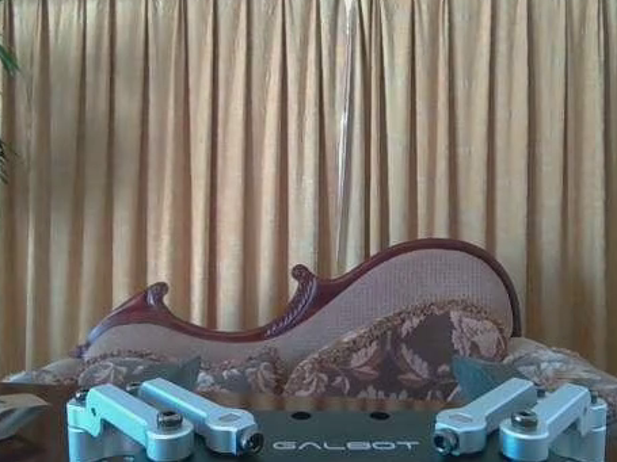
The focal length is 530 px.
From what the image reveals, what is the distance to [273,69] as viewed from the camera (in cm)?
261.9

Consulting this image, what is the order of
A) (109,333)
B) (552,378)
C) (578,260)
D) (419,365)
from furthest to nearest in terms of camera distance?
1. (578,260)
2. (109,333)
3. (419,365)
4. (552,378)

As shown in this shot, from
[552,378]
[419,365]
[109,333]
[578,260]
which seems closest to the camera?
[552,378]

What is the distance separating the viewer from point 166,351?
1952 millimetres

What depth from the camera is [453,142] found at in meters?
2.596

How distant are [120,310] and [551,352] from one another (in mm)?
1561

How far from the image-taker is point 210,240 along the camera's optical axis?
2.630m

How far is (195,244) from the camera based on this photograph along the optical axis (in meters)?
2.620

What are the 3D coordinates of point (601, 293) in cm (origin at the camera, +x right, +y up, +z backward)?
(136.0, -29.1, -245.9)

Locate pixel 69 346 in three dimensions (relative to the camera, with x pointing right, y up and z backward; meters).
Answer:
(-1.217, -0.589, -2.665)

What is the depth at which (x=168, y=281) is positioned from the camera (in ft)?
8.521

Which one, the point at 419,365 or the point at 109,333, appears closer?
the point at 419,365

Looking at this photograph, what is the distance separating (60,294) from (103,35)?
1.338m

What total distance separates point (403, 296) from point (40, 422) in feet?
4.681

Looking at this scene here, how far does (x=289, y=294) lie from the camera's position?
2.588m

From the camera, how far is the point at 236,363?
183.9 centimetres

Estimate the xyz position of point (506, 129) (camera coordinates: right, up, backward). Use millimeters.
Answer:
(950, 488, -2563)

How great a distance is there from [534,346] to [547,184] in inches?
43.18

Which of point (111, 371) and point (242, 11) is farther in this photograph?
point (242, 11)

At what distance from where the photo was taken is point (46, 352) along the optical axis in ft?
8.674

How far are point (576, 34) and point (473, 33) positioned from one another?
0.487m

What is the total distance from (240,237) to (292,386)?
1.025 metres

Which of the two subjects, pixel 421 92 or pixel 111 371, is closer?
pixel 111 371
